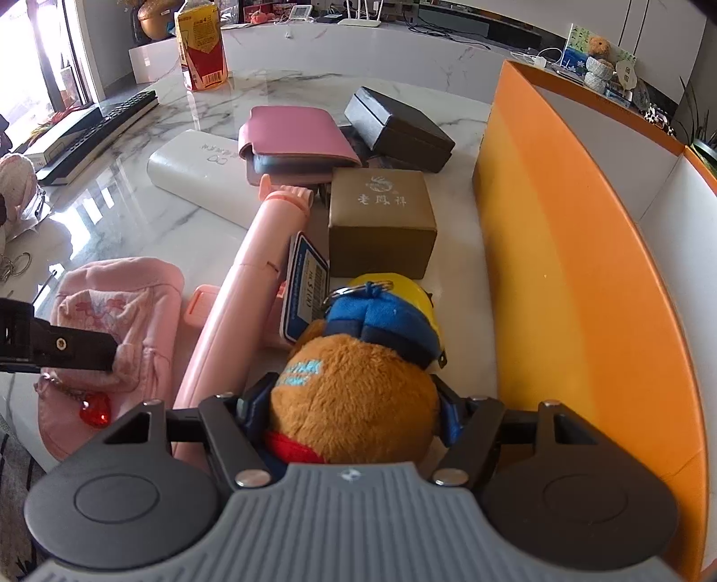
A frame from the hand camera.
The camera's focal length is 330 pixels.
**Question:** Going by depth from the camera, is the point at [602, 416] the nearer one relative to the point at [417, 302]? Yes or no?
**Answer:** yes

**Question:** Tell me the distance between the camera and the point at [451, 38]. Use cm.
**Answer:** 112.5 centimeters

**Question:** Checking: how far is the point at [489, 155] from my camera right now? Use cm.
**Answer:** 21.7 centimeters

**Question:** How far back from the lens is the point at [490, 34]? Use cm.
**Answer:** 118.1 centimeters

